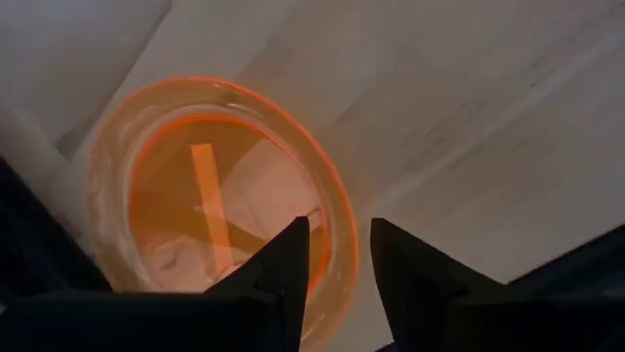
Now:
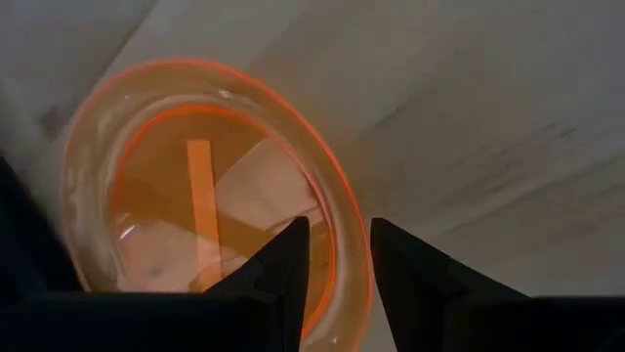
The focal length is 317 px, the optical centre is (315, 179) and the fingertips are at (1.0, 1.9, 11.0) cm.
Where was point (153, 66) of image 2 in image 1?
[158, 85]
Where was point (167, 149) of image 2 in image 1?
[174, 155]
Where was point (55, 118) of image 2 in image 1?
[70, 142]
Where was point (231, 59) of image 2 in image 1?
[223, 72]
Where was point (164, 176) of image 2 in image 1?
[173, 179]
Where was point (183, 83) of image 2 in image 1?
[184, 97]
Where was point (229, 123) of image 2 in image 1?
[226, 127]
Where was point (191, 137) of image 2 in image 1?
[195, 142]
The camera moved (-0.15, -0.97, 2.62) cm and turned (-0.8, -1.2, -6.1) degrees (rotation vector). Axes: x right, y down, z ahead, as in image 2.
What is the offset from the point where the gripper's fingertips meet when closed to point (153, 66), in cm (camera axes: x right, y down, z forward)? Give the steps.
Match in image 1: (158, 85)
Lens distortion: small
With the camera's turn undone = (158, 85) rotated by (0.8, 1.2, 6.1) degrees = (176, 65)
Disparity in x = 176 − 153 = 23 px
Pixels from centre = 176 − 315 = -139 px
Depth = (focal length × move right − pixels from centre × move ahead) ÷ disparity = (317 × (-0.15) − (-139) × 2.62) ÷ 23 = (-47.55 − (-364.18)) ÷ 23 = 316.63 ÷ 23 = 13.8 cm
Right of the camera = (x − centre x) × depth ÷ focal length = (153 − 315) × 13.8 ÷ 317 = -7.1 cm
Down from the camera = (y − centre y) × depth ÷ focal length = (66 − 179) × 13.8 ÷ 317 = -4.9 cm
Offset = (right, down, depth) − fingertips = (-7.1, -4.9, 13.8) − (1.0, 1.9, 11.0) = (-8.1, -6.8, 2.8) cm
Between the fingers? no
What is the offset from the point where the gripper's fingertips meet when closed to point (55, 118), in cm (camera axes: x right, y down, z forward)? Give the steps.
Match in image 1: (70, 142)
Lens distortion: small
With the camera's turn undone = (70, 142) rotated by (0.8, 1.2, 6.1) degrees = (85, 113)
Disparity in x = 85 − 55 = 30 px
Pixels from centre = 85 − 315 = -230 px
Depth = (focal length × move right − pixels from centre × move ahead) ÷ disparity = (317 × (-0.15) − (-230) × 2.62) ÷ 30 = (-47.55 − (-602.6)) ÷ 30 = 555.05 ÷ 30 = 18.5 cm
Right of the camera ≈ -15.4 cm
Down from the camera ≈ -3.6 cm
Offset = (right, down, depth) − fingertips = (-15.4, -3.6, 18.5) − (1.0, 1.9, 11.0) = (-16.4, -5.5, 7.5) cm
Between the fingers? no
